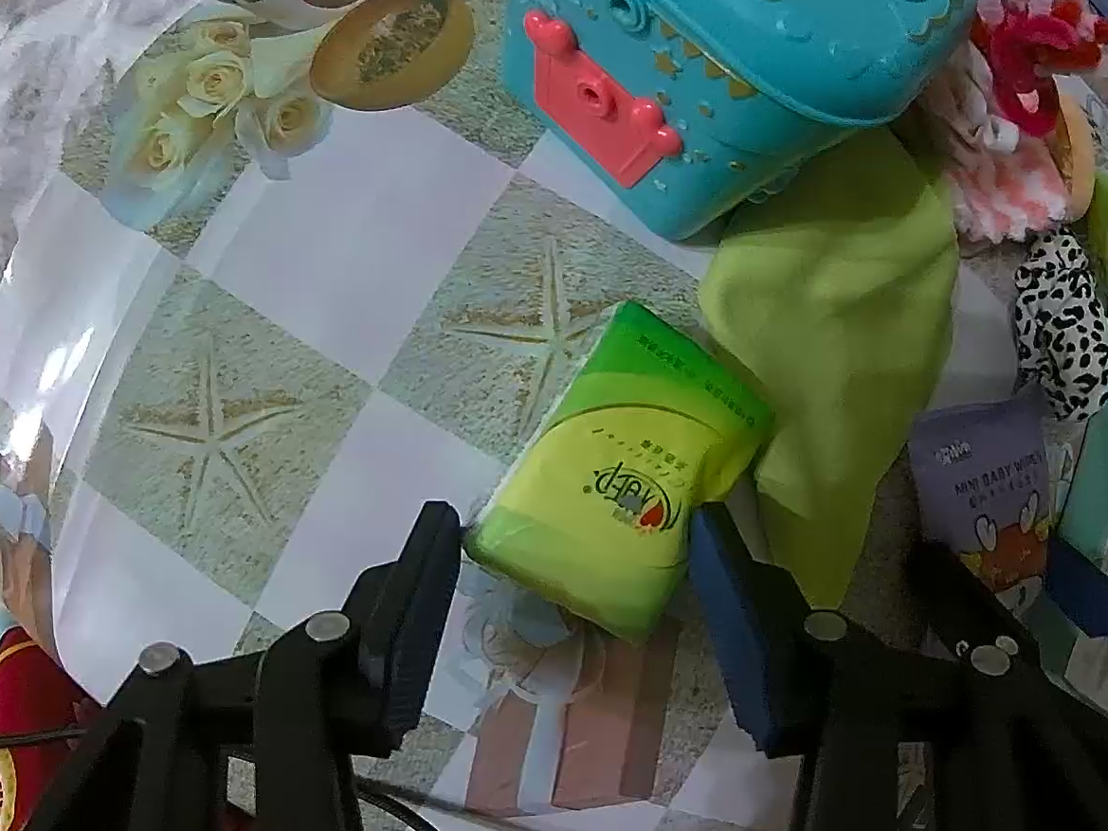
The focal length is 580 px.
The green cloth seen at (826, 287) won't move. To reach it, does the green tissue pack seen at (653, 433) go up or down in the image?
Up.
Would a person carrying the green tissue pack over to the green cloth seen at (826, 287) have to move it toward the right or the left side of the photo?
Right.
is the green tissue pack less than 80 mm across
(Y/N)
Y.
